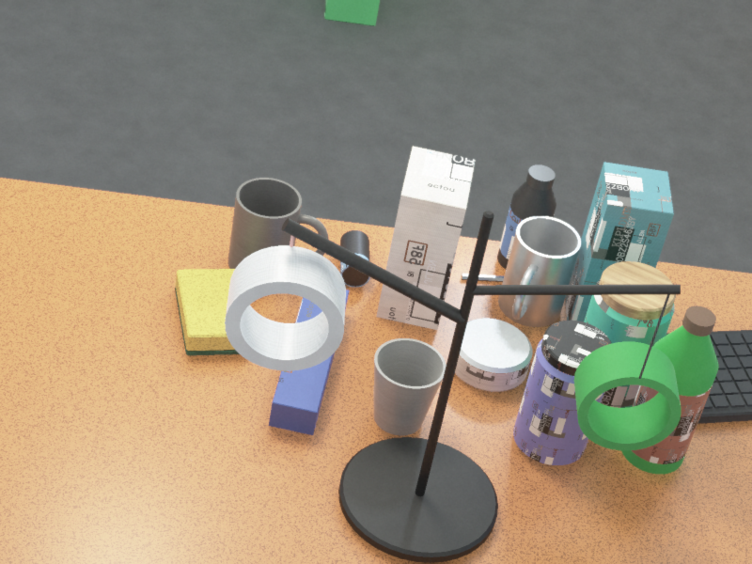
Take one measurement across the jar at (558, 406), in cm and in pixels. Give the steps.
Real span ≈ 15.1 cm
Opposite edges: (542, 463), (583, 322)
Span in pixels = √((583 − 542)² + (463 − 322)²) = 147 px
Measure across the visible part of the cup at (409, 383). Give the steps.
Real span ≈ 9.7 cm
Opposite edges: (408, 435), (410, 339)
Span in pixels = √((410 − 408)² + (435 − 339)²) = 96 px
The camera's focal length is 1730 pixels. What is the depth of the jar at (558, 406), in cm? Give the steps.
Distance = focal length × real span / span in pixels = 1730 × 15.1 / 147 = 177.7 cm
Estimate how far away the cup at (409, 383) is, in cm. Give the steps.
Distance = focal length × real span / span in pixels = 1730 × 9.7 / 96 = 174.8 cm
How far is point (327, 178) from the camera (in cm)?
344.7
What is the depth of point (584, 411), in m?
1.599
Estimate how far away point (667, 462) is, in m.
1.759
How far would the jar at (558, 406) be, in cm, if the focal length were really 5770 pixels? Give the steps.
Distance = focal length × real span / span in pixels = 5770 × 15.1 / 147 = 592.7 cm
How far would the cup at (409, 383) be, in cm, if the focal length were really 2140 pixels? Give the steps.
Distance = focal length × real span / span in pixels = 2140 × 9.7 / 96 = 216.2 cm
